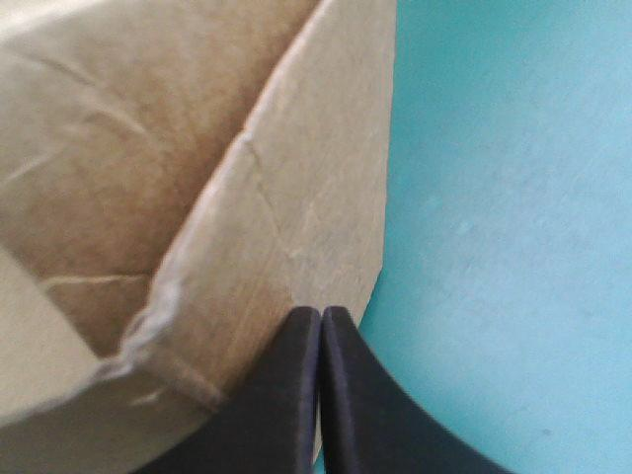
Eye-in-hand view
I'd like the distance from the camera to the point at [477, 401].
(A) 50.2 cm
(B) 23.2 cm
(B)
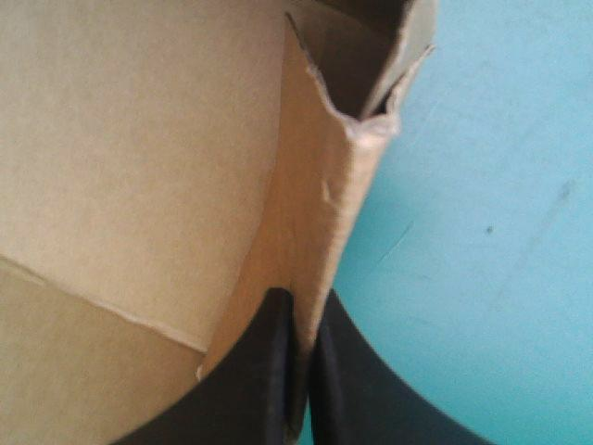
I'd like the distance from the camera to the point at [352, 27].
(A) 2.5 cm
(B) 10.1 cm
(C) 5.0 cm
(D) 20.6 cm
(D)
